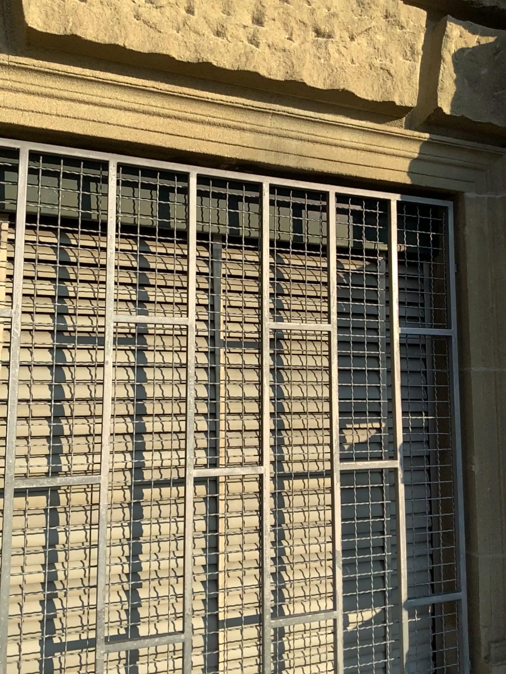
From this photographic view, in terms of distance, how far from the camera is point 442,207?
1.64 metres

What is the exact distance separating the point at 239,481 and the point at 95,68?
106cm

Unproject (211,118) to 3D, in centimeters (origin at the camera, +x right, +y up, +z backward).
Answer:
(-10, 51, -136)

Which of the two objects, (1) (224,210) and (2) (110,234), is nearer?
(2) (110,234)

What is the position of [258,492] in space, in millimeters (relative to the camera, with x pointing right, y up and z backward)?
(17, -435, -1495)

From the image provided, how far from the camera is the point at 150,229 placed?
1.41m

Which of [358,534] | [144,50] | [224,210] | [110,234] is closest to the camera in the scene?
[144,50]

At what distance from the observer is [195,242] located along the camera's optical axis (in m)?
1.47

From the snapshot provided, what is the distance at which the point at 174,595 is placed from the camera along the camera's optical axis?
137cm

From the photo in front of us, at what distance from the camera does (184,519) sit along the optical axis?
1406mm

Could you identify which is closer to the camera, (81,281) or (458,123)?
(81,281)

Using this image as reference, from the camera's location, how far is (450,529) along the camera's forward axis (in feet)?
5.22

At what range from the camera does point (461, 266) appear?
163 cm

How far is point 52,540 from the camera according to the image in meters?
1.30

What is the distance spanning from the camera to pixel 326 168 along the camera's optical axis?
149 centimetres

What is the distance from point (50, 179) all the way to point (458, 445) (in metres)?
1.27

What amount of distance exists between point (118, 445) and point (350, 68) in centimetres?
112

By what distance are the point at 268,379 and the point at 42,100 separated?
871 millimetres

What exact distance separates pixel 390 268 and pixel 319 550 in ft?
2.63

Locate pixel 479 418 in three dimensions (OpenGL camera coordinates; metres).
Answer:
(0.63, -0.25, -1.54)

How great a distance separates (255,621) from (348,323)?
33.0 inches

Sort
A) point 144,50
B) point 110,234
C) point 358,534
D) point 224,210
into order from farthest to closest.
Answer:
point 358,534
point 224,210
point 110,234
point 144,50

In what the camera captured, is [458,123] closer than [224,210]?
No
